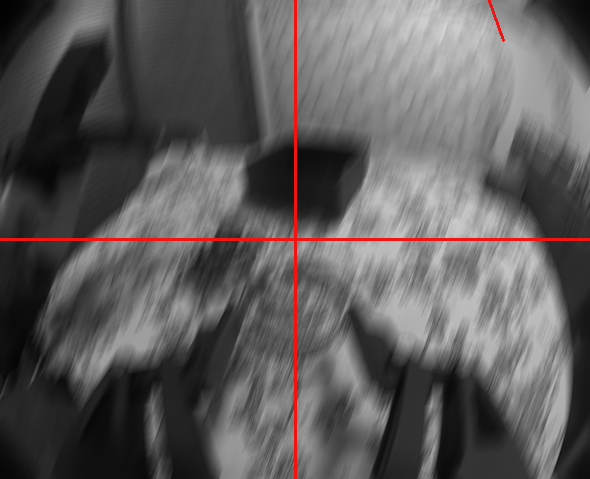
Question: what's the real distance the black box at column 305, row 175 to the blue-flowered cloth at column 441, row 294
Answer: 17.4 cm

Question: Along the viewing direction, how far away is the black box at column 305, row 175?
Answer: 22.6 cm

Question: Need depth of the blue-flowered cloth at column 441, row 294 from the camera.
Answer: 16.3 cm

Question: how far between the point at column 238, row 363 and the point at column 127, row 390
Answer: 10.3 cm

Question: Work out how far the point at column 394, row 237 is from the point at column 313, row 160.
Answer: 18.5 cm

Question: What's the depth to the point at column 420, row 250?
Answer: 20.4 cm

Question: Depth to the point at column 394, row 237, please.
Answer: 22.2 cm

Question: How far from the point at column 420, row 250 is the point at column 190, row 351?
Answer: 21.5 cm

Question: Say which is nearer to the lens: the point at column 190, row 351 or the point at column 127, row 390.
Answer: The point at column 127, row 390

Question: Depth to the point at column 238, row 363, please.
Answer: 14.2 cm

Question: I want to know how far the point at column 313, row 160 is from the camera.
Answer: 33.5 cm

